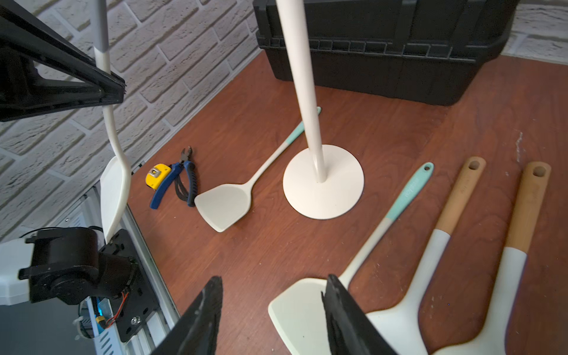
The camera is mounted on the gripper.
How far is the spatula near [488, 344] from the tool's pointing line, up or down, in the wrist camera image?
(A) down 14.9cm
(B) up 14.9cm
=> A
how far to the black toolbox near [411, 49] from gripper tips in each direction
(A) left 20.4cm, then down 11.1cm, then forward 28.6cm
(B) left 20.4cm, then up 11.1cm, then forward 28.6cm
(C) right 20.4cm, then up 11.1cm, then forward 28.6cm
(D) right 20.4cm, then down 11.1cm, then forward 28.6cm
=> C
Along the line the hand is pointing, how far ahead of the fingertips does the spatula near [488, 344] lie?
(A) 5.0cm
(B) 2.7cm
=> A
From the wrist camera view, is the spatula near [488, 344] on the gripper's left side?
(A) No
(B) Yes
=> A
